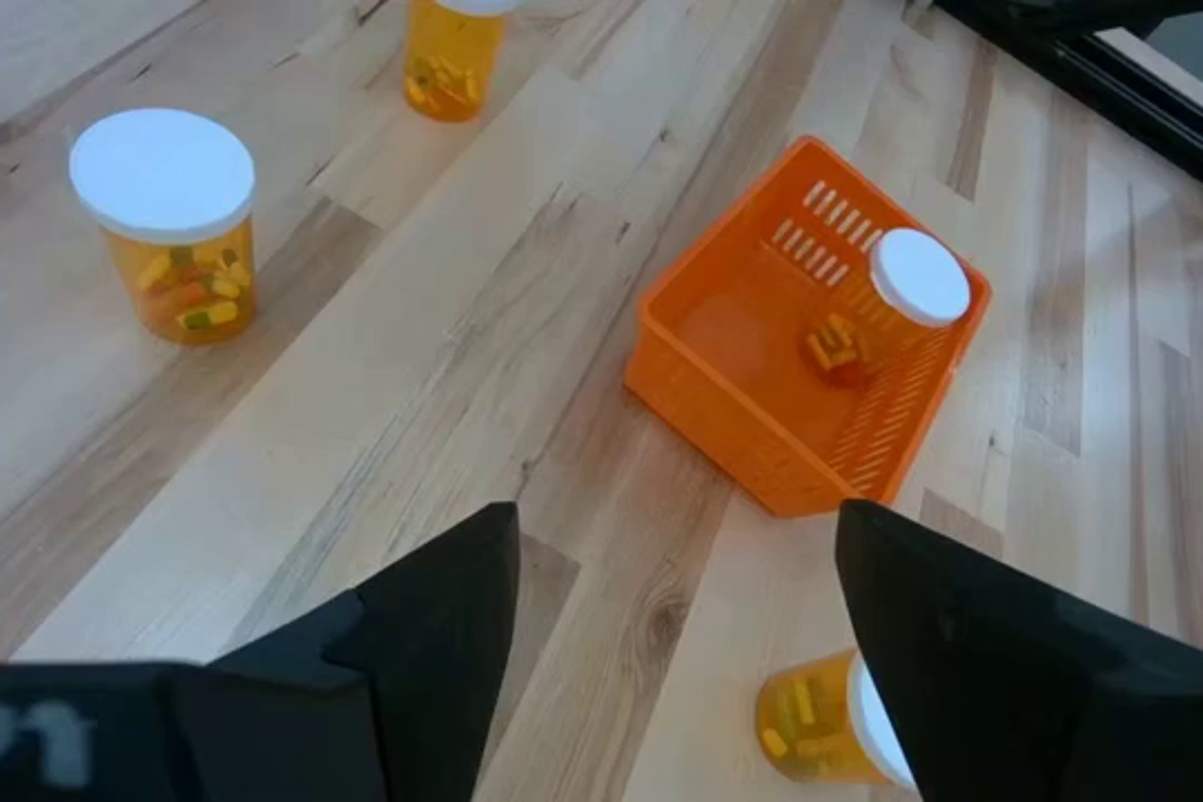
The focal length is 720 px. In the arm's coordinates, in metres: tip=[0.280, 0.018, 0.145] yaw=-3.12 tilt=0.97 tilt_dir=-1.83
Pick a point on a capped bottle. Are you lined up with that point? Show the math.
Capped bottle: at (925, 281)
Spot straight below the gripper: (477, 704)
Offset right in the image ≈ 0.150 m
Offset up in the image ≈ 0.159 m
Image right, in the arm's axes = (cos(yaw), sin(yaw)) = (cos(-3.12), sin(-3.12)) = (-1.000, -0.022)
Image up, in the arm's axes = (-sin(yaw), cos(yaw)) = (0.022, -1.000)
Move = offset right × image right + offset up × image up = 0.150 × (-1.000, -0.022) + 0.159 × (0.022, -1.000) = (-0.147, -0.162) m
Target = tip + move = (0.280, 0.018) + (-0.147, -0.162) = (0.133, -0.144) m
Length of the move = √((-0.147)² + (-0.162)²) = 0.219 m
Lined up (within 0.02 m)? 0.219 ≥ 0.02, so no
